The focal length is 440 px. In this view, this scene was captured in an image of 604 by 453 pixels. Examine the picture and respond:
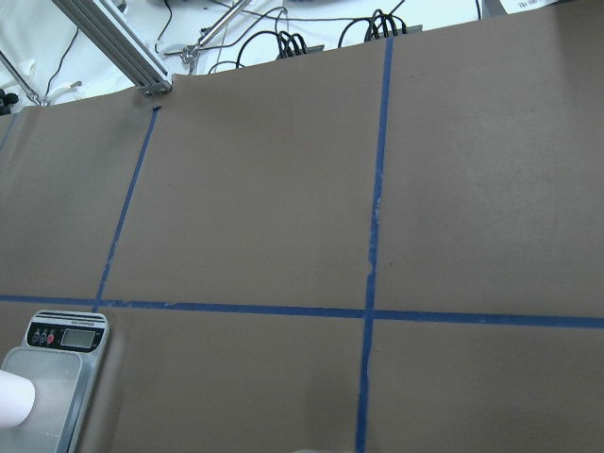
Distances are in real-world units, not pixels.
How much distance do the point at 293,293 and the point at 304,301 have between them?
0.70 inches

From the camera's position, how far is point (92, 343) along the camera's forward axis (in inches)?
22.04

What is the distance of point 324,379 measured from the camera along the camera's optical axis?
458 mm

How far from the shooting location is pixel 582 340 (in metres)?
0.39

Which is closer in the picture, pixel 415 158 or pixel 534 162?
pixel 534 162

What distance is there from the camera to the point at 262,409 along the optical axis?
0.47 meters

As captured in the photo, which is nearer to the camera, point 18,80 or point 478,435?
point 478,435

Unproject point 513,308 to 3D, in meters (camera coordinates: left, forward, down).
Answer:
(-0.204, 0.422, 0.080)

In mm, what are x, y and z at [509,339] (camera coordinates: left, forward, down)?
(-195, 412, 108)

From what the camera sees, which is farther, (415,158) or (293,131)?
(293,131)

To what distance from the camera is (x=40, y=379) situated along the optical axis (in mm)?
557

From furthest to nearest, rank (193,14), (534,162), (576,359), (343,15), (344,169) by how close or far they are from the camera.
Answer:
1. (193,14)
2. (343,15)
3. (344,169)
4. (534,162)
5. (576,359)

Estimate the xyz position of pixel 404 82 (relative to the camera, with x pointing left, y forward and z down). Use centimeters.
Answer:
(-13.5, 58.2, -19.0)

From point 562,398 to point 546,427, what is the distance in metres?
0.03

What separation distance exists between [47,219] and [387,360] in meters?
0.61

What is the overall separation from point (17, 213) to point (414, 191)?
68.8cm

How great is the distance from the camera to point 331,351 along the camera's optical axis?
1.535 ft

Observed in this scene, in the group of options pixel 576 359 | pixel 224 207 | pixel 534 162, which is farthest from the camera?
pixel 224 207

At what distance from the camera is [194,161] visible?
0.66 metres

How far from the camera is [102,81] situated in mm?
1048

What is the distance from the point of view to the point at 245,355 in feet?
1.64

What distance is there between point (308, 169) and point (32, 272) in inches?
18.67

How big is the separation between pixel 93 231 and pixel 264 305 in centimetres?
33.3
